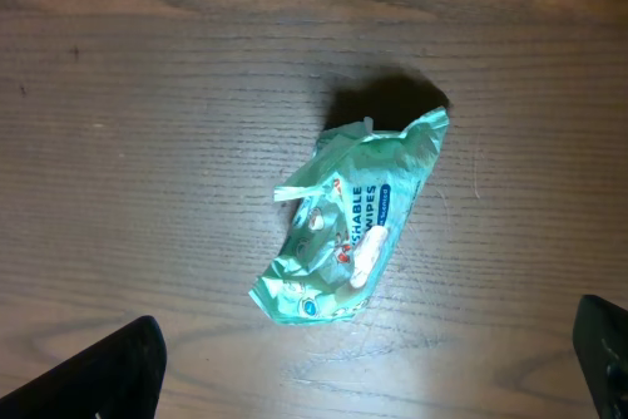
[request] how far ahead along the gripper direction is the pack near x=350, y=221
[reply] 2.7 inches.
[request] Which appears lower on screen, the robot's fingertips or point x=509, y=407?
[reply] Point x=509, y=407.
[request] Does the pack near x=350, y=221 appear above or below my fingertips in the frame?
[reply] Above.
